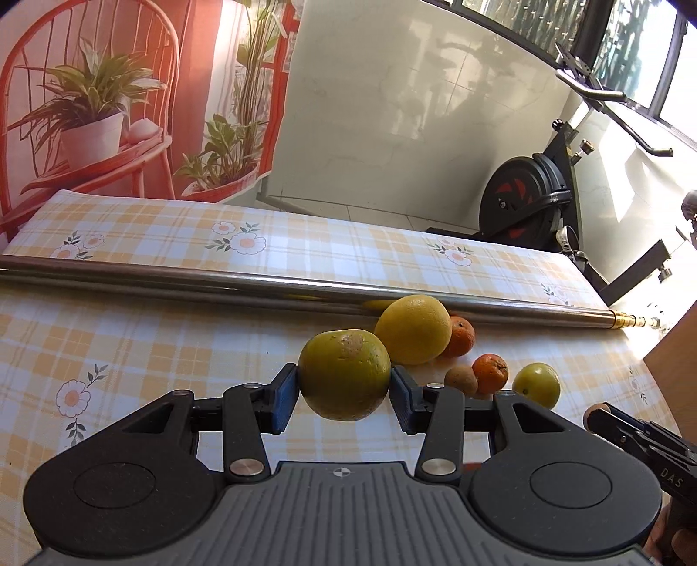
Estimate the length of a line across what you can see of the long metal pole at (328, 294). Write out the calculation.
True size ≈ 2.6 cm
Edges: (327, 312), (330, 281)
Size in pixels = sqrt((330 - 327)^2 + (312 - 281)^2) = 31 px
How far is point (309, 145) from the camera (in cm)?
121.1
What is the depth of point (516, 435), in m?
0.066
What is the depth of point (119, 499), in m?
0.043
